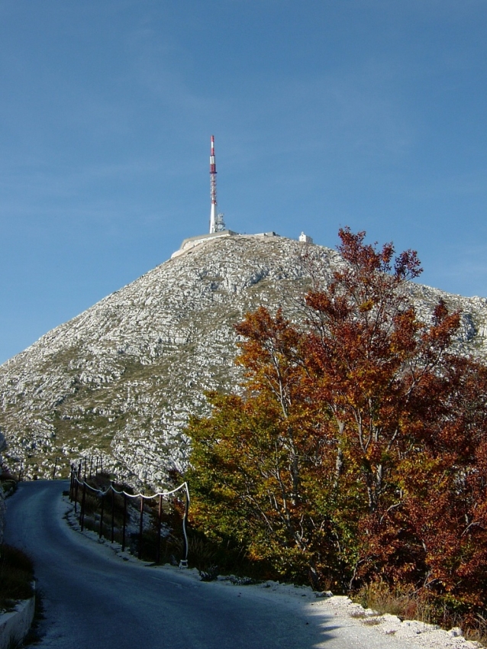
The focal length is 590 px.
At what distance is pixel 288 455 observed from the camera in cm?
1816

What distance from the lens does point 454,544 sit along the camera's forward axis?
1427 cm

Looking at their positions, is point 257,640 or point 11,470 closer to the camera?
point 257,640

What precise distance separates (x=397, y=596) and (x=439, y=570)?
7.08ft

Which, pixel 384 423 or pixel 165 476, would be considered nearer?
pixel 384 423

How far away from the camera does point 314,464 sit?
19.0 meters

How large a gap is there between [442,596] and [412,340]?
6.95m

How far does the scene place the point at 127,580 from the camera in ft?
49.1

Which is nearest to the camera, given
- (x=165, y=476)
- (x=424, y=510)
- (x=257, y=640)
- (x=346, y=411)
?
(x=257, y=640)

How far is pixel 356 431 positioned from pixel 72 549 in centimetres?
1113

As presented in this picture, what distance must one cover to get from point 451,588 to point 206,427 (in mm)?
10195

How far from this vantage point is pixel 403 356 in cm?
1755

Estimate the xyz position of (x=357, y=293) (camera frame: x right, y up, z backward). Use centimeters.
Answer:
(364, 99, -1897)

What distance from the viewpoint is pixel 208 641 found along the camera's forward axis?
916 cm

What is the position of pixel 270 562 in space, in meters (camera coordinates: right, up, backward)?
(0.82, -7.16, -17.92)

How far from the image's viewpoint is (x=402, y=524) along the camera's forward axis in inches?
647

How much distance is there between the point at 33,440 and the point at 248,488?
2212 inches

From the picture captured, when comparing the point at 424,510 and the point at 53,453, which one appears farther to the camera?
the point at 53,453

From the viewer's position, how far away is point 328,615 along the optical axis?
11.0 meters

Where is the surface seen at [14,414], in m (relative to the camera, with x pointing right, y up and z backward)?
(-29.33, -11.60, -76.31)

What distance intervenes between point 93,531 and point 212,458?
1041 cm

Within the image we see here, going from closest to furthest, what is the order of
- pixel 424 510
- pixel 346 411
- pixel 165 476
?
pixel 424 510, pixel 346 411, pixel 165 476

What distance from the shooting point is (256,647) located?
29.3ft
